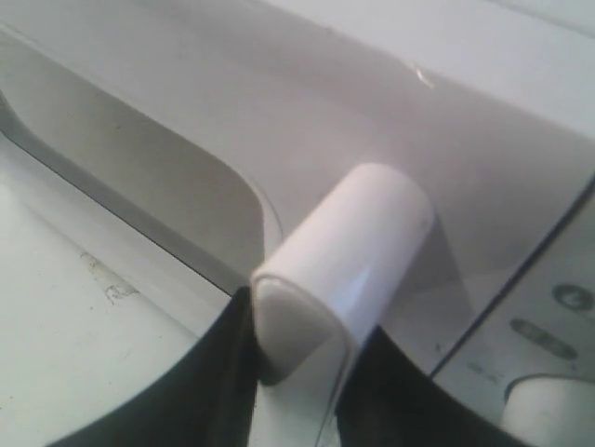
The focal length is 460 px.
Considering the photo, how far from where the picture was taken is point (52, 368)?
284 mm

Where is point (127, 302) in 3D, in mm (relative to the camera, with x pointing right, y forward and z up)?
(-113, 310, -66)

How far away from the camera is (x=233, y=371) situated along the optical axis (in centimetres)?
7.8

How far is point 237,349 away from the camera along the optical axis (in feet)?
0.27

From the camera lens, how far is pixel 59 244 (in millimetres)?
339

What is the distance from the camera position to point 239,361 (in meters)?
0.08

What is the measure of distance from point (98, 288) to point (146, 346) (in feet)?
0.19

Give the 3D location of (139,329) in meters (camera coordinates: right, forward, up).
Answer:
(-0.101, 0.299, -0.081)

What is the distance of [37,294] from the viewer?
1.031 feet

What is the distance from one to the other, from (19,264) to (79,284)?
0.162 ft

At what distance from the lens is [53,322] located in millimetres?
302

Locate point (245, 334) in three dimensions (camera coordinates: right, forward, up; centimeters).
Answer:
(-1.0, 8.8, -2.5)

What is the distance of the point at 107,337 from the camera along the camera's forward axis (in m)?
0.29

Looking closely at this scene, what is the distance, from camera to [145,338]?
0.966 feet

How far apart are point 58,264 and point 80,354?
0.07m
